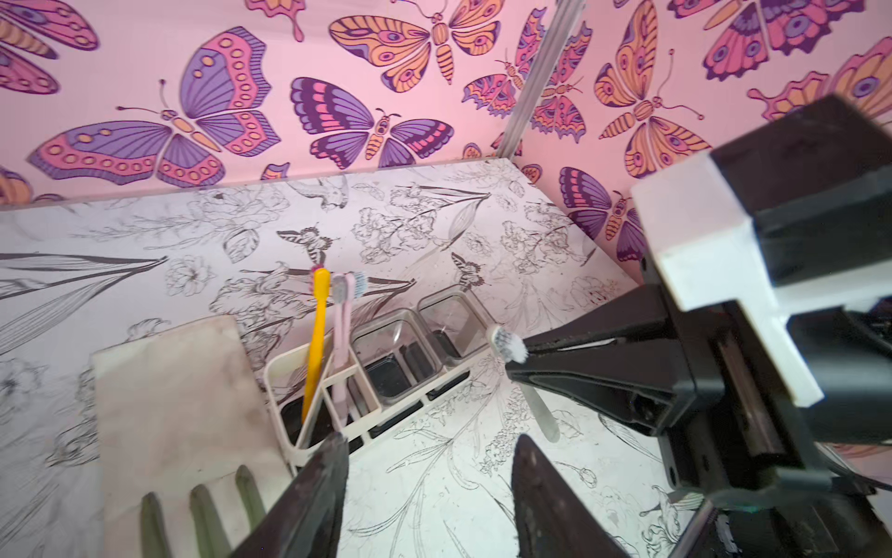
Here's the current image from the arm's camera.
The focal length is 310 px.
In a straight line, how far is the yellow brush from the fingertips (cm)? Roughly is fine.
17cm

